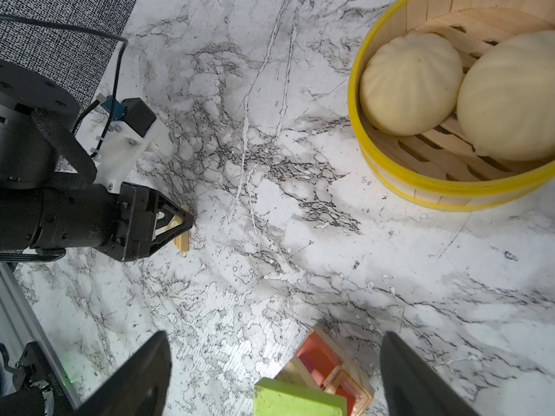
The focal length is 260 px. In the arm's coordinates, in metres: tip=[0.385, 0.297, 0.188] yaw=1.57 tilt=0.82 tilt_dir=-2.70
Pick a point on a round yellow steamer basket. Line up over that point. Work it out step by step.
Round yellow steamer basket: pixel (472, 6)
Going straight down, the gripper lands at: (352, 299)
Offset right in the picture ~ 0.121 m
Offset up in the picture ~ 0.222 m
Picture right, in the arm's axes = (cos(yaw), sin(yaw)) = (cos(1.57), sin(1.57)) = (0.001, 1.000)
Picture up, in the arm's axes = (-sin(yaw), cos(yaw)) = (-1.000, 0.001)
Move = offset right * picture right + offset up * picture up = 0.121 * (0.001, 1.000) + 0.222 * (-1.000, 0.001) = (-0.222, 0.121) m
Goal = tip + move = (0.385, 0.297) + (-0.222, 0.121) = (0.163, 0.418) m
Length of the move = sqrt((-0.222)**2 + 0.121**2) = 0.253 m
Lined up before moving (within 0.02 m)? 0.253 >= 0.02, so no
